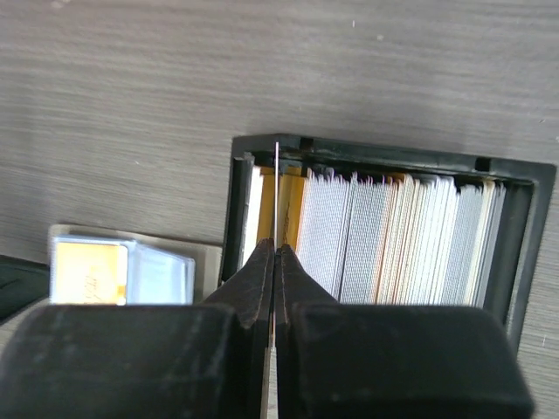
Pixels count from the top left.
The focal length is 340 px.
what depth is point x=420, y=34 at 9.4 in.
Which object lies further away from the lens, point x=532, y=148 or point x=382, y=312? Point x=532, y=148.
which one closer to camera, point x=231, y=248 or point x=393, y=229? Point x=393, y=229.
